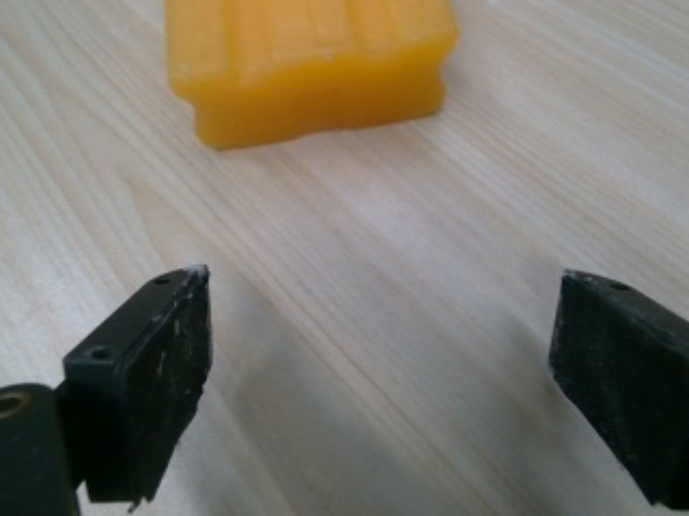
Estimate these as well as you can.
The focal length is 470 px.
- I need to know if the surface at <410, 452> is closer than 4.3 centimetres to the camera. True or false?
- False
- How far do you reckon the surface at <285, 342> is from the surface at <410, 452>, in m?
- roughly 0.039 metres
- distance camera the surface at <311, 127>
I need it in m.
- The depth is 0.135 metres.
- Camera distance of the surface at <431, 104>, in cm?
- About 13.4 centimetres.
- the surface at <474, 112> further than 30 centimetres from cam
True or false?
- False
